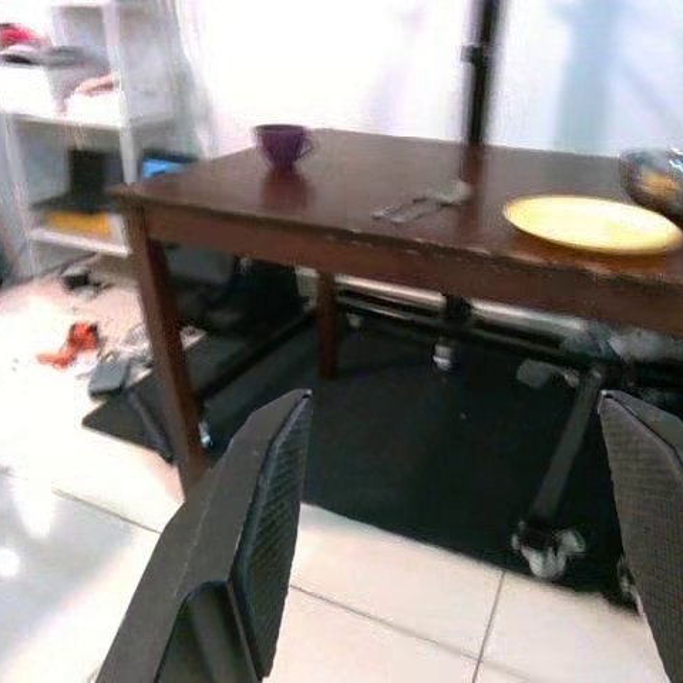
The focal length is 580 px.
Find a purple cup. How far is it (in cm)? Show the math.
Position in the image: (286, 143)
Edges: (263, 154), (306, 129)
Span in the image = sqrt((306 - 263)**2 + (154 - 129)**2) = 50 px
Actual span ~ 8.2 cm
Depth = focal length * actual span / span in the image = 580 * 8.2 / 50 = 95.1 cm
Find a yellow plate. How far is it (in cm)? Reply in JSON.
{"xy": [589, 224], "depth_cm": 68.7}
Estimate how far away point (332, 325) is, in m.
1.441
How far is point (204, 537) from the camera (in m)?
0.072
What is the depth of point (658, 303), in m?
0.590
